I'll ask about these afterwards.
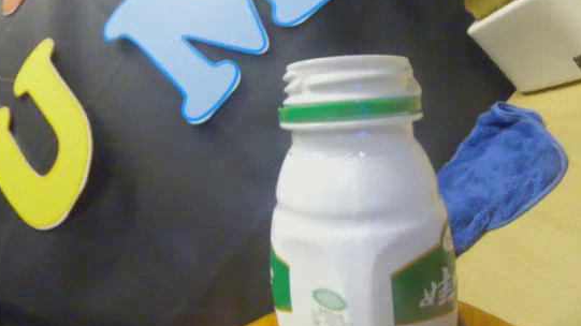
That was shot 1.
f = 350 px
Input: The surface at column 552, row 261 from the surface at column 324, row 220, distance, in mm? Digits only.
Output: 278
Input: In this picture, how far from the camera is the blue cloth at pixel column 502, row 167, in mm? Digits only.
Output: 375
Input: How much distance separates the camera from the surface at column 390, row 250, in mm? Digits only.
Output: 77
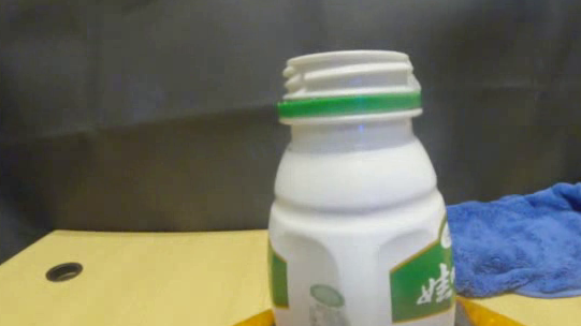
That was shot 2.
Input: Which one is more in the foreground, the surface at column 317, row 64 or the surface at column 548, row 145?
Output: surface at column 317, row 64
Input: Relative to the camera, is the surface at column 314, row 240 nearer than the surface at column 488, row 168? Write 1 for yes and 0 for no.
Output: 1
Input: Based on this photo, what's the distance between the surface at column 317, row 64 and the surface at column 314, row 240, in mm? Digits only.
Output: 51
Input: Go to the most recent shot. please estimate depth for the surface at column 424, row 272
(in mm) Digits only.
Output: 81
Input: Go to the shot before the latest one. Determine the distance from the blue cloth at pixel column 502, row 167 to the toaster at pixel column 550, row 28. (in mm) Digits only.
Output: 242
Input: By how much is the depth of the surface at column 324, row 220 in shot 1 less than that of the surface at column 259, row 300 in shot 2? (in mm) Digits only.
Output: 214
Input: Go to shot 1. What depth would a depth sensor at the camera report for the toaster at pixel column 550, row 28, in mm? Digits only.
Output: 331
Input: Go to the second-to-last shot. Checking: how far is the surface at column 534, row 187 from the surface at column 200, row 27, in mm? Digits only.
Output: 528
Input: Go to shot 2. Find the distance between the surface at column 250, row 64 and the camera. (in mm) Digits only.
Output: 375
